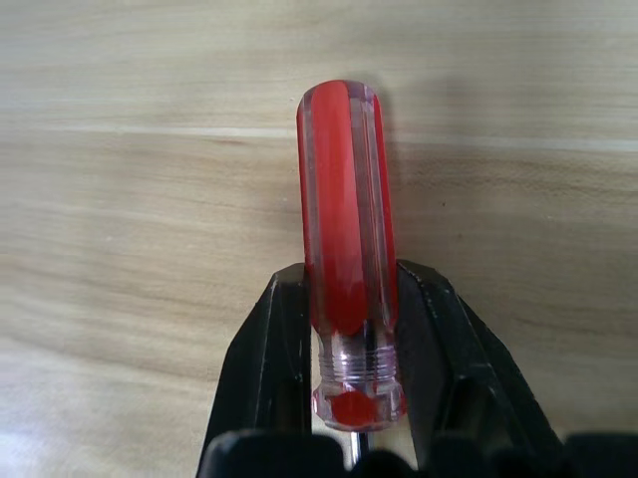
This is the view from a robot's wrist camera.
[request] Length of the slim screwdriver (longest side)? Use a full sentence.
[reply] Tip to tip, the slim screwdriver measures about 8.9 centimetres.
[request] i need the depth for the slim screwdriver
Use a full sentence.
[reply] The slim screwdriver appears at a camera distance of 9.6 centimetres.
[request] Any idea how wide the slim screwdriver is? Use a full sentence.
[reply] The slim screwdriver is approximately 2.2 centimetres in width.
